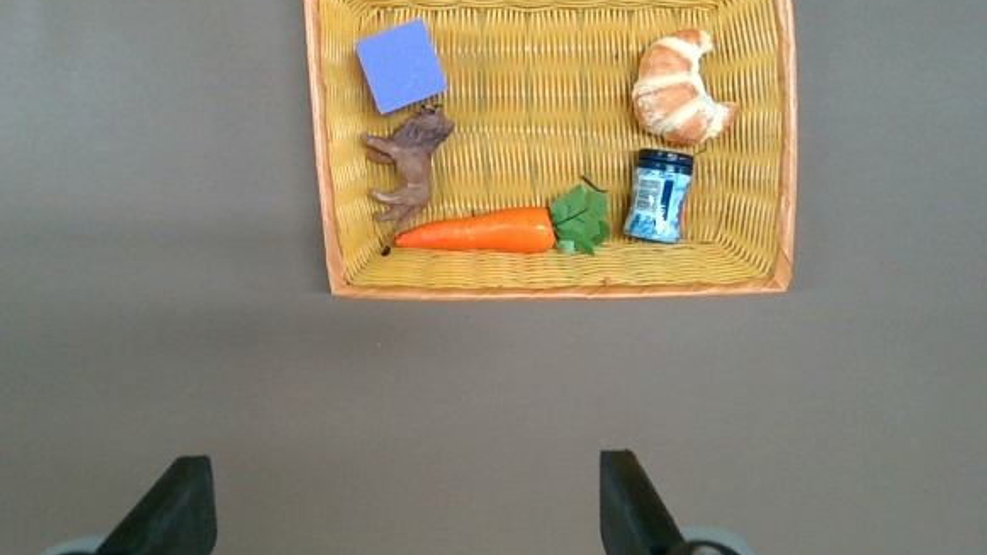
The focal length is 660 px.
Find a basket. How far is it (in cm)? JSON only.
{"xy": [541, 33], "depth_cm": 58.7}
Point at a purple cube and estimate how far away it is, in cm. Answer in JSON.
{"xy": [401, 63], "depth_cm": 53.0}
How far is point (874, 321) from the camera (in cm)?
60.9
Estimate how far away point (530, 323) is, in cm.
61.6
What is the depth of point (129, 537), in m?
0.115
